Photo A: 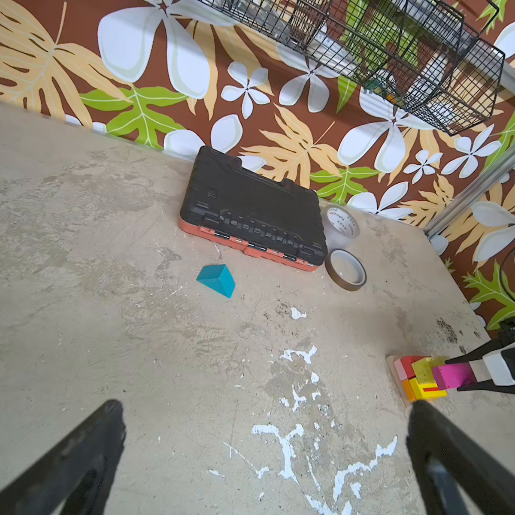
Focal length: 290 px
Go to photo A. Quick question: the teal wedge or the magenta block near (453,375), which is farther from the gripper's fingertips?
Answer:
magenta block
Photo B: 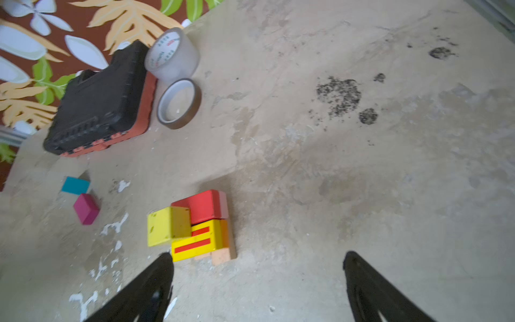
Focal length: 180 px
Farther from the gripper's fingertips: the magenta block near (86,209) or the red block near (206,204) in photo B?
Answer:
magenta block
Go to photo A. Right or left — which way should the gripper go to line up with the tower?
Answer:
right
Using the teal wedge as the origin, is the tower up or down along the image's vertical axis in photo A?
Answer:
down
